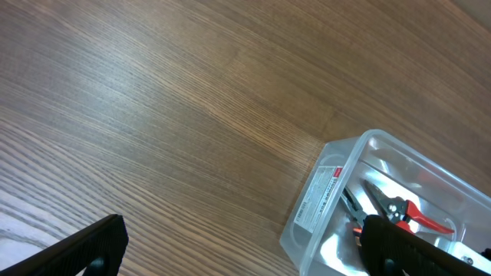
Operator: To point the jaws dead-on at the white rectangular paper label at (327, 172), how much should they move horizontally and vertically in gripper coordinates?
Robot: right 98 mm and down 94 mm
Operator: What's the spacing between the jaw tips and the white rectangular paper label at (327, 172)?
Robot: 222 mm
